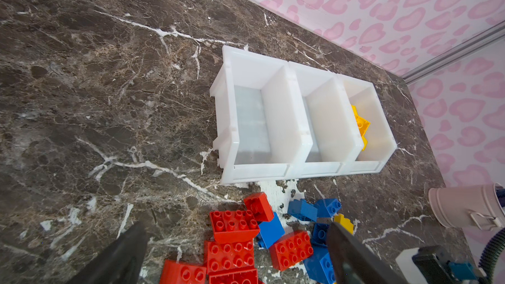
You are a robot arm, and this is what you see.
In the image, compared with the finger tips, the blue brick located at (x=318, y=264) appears lower.
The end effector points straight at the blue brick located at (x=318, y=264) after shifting 4.7 inches right and 7.8 inches down.
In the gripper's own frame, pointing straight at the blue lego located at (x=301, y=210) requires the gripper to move down.
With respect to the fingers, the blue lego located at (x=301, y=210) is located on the right.
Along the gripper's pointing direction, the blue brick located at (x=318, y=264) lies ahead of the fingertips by 3.6 inches.
